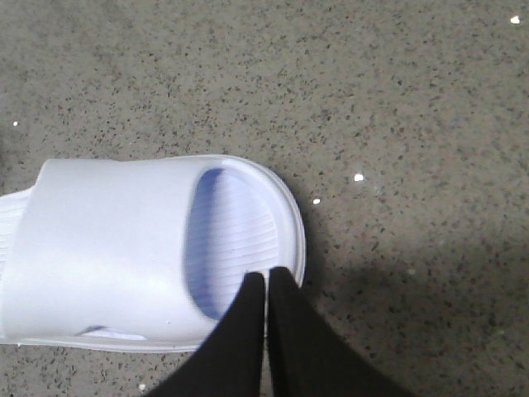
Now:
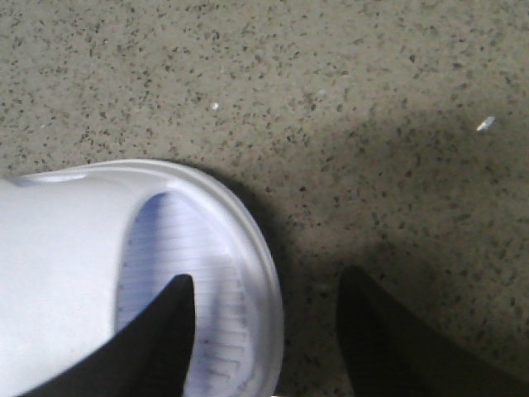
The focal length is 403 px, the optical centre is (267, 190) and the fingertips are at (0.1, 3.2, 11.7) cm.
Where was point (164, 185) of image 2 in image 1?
[220, 162]
